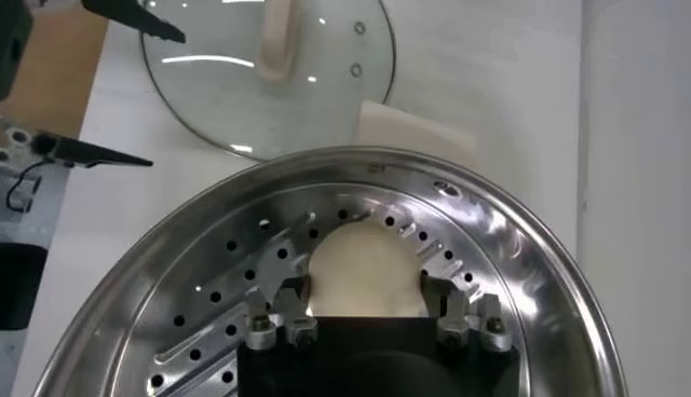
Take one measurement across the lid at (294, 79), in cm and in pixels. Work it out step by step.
Actual size ≈ 26.5 cm
Edges: (154, 79), (392, 79)
Size in pixels = 392 − 154 = 238 px
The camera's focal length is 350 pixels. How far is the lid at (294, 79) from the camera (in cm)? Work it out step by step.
Distance = focal length × actual size ÷ size in pixels = 350 × 26.5 ÷ 238 = 39.0 cm
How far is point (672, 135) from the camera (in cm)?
39.6
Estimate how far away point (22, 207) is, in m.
0.778
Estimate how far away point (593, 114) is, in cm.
48.5
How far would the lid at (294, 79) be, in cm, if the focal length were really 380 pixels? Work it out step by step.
Distance = focal length × actual size ÷ size in pixels = 380 × 26.5 ÷ 238 = 42.3 cm
